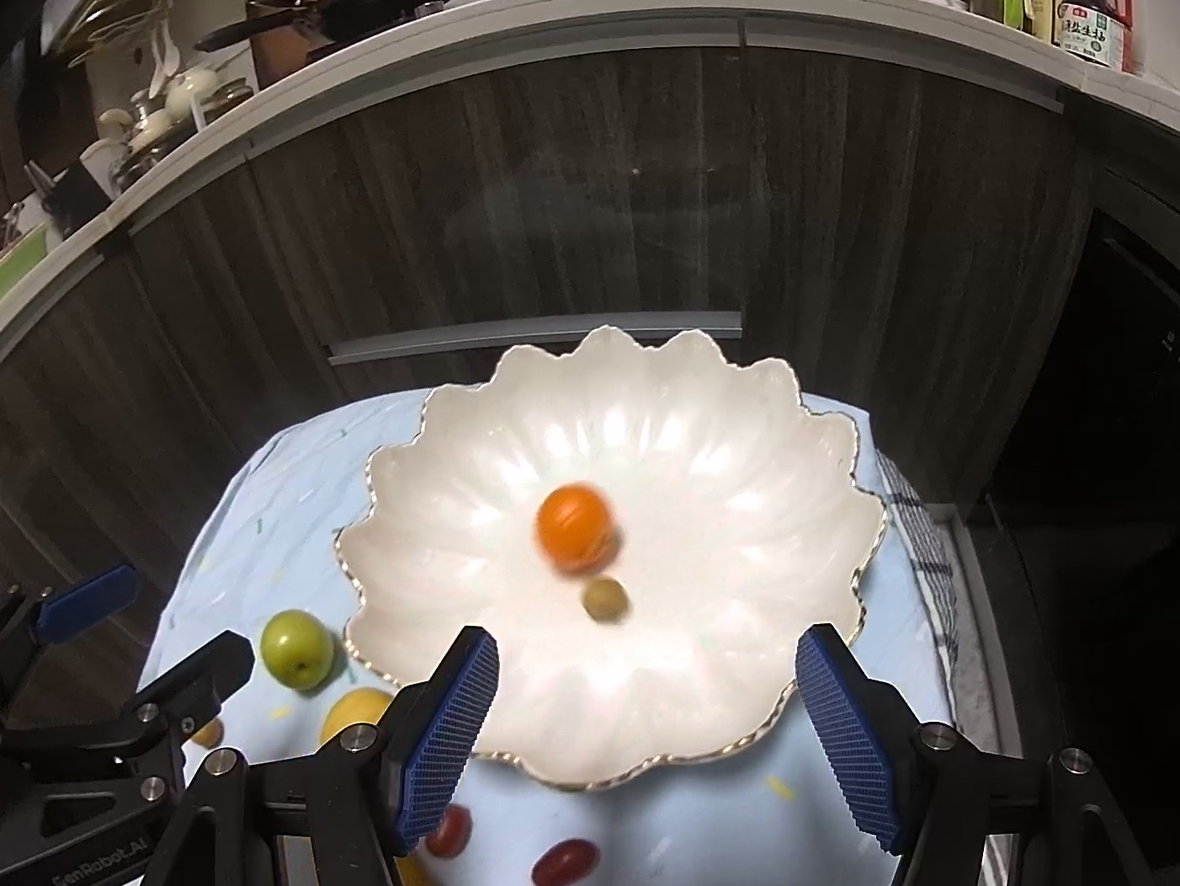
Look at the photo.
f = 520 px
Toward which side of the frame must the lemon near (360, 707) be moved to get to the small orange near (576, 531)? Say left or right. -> Right
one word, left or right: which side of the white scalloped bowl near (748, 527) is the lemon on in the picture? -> Left
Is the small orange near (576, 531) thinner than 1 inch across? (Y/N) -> N
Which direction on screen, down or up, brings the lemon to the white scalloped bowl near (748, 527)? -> Up
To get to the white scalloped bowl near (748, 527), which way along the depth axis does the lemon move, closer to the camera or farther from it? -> Farther
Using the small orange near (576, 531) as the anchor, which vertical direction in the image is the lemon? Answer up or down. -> Down
